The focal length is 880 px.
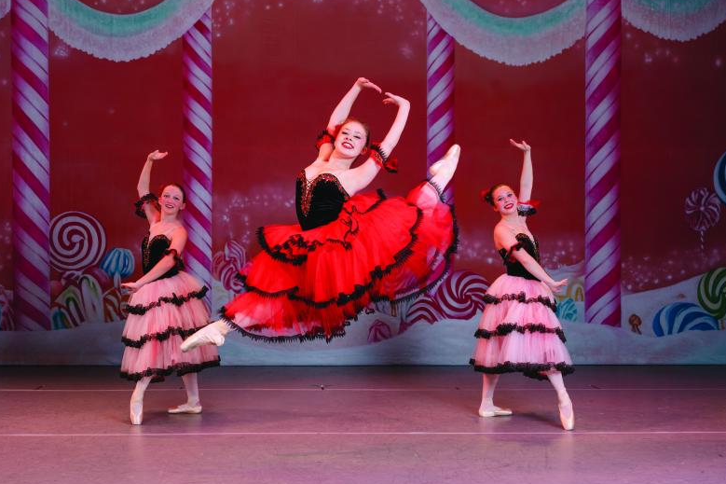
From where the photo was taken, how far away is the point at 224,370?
271 inches

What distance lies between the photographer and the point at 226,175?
6.96 m

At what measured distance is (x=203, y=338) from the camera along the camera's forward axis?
3.97 meters

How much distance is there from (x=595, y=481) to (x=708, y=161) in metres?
4.12

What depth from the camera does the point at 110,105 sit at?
6.93 m

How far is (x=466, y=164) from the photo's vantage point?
7.04m

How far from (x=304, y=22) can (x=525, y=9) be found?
178 centimetres

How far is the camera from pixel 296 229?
4219mm

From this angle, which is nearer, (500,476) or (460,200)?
(500,476)

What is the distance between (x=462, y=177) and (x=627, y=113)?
1431 millimetres

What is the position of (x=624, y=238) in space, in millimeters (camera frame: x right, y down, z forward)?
(2113, -31, 7090)

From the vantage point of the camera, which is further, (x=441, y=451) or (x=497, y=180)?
(x=497, y=180)

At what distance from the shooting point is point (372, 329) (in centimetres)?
706

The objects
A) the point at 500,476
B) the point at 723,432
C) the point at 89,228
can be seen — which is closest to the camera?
the point at 500,476

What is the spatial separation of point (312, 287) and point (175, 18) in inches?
147

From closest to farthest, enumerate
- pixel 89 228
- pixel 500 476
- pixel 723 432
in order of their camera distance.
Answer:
1. pixel 500 476
2. pixel 723 432
3. pixel 89 228

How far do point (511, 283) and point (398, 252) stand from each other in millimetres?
1200

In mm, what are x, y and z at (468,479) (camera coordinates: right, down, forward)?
(457, 1031, 3823)

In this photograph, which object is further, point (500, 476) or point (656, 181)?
point (656, 181)

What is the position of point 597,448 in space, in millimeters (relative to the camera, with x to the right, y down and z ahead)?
(1172, 1028, 4405)

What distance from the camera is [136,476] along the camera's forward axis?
12.6 ft

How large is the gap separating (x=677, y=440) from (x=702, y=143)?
3.32 meters

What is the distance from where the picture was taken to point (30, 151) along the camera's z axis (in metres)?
6.88
